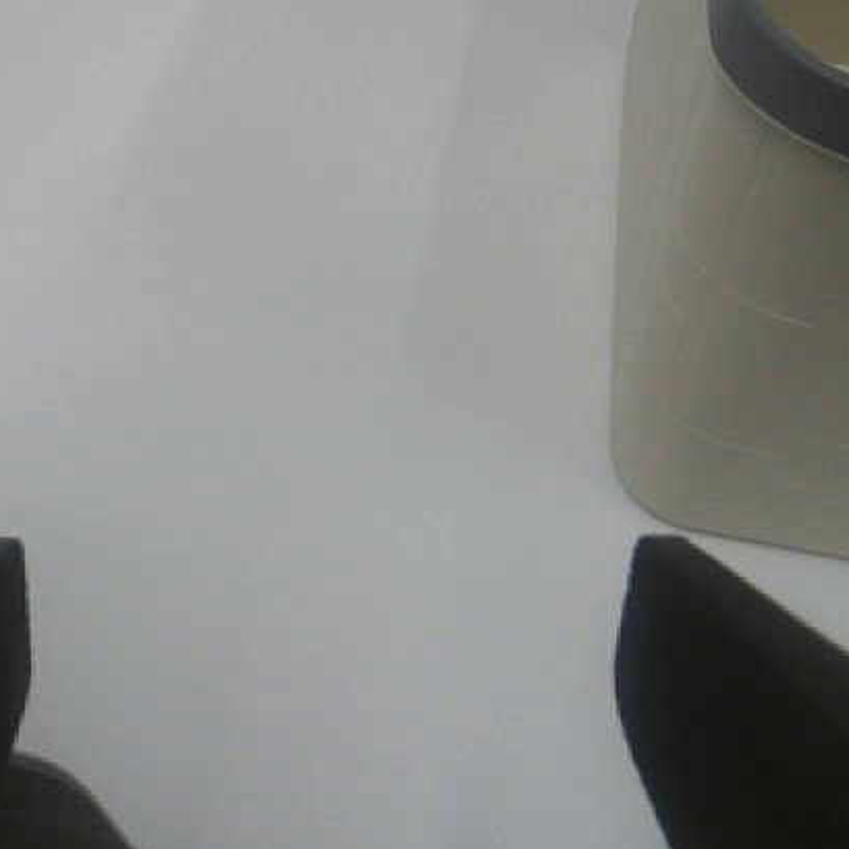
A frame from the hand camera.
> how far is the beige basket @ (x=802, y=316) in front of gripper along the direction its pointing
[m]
0.163
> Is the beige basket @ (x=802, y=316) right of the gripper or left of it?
right
